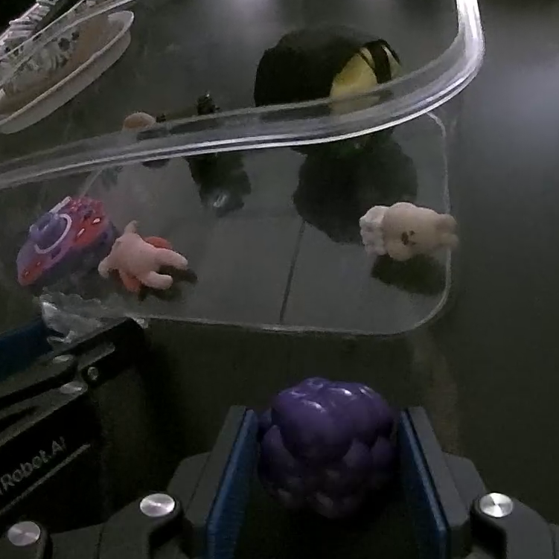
If this picture were projected onto a translucent screen, which side would the white plush animal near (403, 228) be on for someone watching from behind it: right or left? Format: JSON
=> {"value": "left"}
A list sorted from nearest to farthest from the camera puts the purple toy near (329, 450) before the white plush animal. Is that order correct or wrong? Format: JSON
=> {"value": "correct"}
To push the white plush animal off the farther of the photo's left and right edges, which side of it do I poke, left or right? Format: JSON
=> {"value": "right"}
Suppose a person claims the white plush animal is closer to the lens than the purple toy. Is that person right or wrong? Format: JSON
=> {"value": "wrong"}
